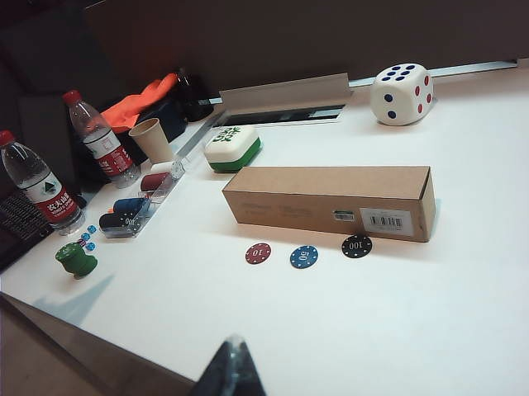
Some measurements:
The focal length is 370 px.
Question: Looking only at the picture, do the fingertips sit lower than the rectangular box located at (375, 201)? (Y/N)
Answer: Y

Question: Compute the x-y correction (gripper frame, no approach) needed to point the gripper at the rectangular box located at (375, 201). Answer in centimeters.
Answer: right by 12.8 centimeters / down by 15.6 centimeters

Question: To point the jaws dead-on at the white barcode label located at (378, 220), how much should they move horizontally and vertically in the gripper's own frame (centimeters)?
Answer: right by 13.7 centimeters / down by 18.5 centimeters

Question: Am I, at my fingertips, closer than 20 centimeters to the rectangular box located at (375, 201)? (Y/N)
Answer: N

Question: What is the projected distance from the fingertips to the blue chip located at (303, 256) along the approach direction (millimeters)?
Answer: 324 millimeters

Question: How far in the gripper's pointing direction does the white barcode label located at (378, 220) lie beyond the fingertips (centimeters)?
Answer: 31.9 centimeters

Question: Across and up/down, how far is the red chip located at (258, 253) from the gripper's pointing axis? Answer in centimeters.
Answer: left by 1.4 centimeters / down by 26.9 centimeters

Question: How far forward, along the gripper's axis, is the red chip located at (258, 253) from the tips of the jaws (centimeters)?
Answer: 35.3 centimeters

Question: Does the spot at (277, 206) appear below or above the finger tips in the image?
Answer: above

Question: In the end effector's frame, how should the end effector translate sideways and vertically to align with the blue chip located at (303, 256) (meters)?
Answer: right by 0.048 meters / down by 0.248 meters

